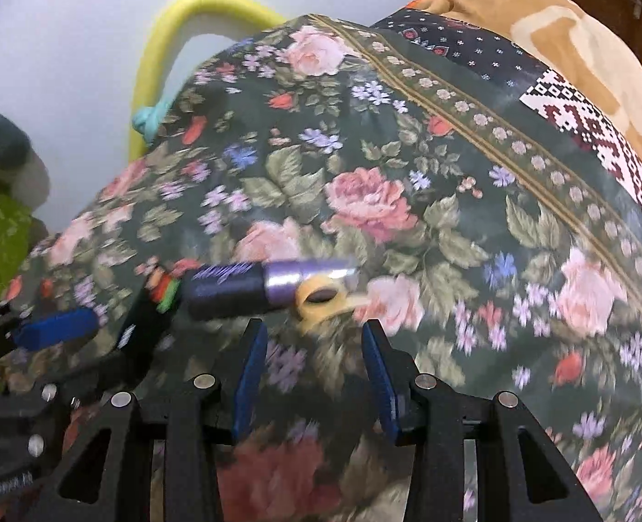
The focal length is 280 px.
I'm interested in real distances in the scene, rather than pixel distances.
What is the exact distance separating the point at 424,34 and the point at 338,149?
16.4 cm

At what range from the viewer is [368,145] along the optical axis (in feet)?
0.60

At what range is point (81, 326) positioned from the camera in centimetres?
11.6

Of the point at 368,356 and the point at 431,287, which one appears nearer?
the point at 368,356

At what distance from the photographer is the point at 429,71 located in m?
0.19

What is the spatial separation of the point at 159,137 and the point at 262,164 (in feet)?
0.46

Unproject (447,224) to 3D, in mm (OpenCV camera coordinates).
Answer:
(74, -21, 154)

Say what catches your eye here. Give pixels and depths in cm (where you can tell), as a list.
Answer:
- bottle [250,283]: 12.8 cm
- small yellow ring [319,300]
- orange-tan blanket [563,32]

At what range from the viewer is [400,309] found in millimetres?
133

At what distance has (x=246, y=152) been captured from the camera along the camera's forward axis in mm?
162

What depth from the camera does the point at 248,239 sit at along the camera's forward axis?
153mm

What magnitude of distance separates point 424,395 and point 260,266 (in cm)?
9.1

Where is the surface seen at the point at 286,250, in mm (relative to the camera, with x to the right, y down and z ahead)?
(-19, -6, 158)

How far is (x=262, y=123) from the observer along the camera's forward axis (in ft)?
0.58

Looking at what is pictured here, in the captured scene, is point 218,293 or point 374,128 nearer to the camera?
point 218,293

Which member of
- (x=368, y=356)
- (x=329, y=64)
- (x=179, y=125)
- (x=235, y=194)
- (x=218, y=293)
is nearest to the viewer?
(x=368, y=356)

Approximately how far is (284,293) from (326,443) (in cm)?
7.1

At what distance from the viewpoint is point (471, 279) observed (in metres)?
0.14
